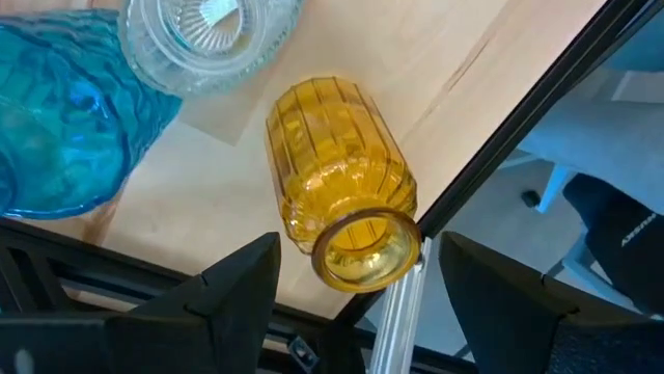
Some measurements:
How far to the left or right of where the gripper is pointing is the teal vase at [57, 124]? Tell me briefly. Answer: I'd say 0.091 meters to the left.
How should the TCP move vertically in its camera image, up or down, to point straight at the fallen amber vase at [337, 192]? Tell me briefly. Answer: Direction: up.
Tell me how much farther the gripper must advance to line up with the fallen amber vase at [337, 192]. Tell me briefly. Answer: About 0.010 meters.
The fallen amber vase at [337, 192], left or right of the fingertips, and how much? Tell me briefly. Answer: Probably 0.009 meters to the left.
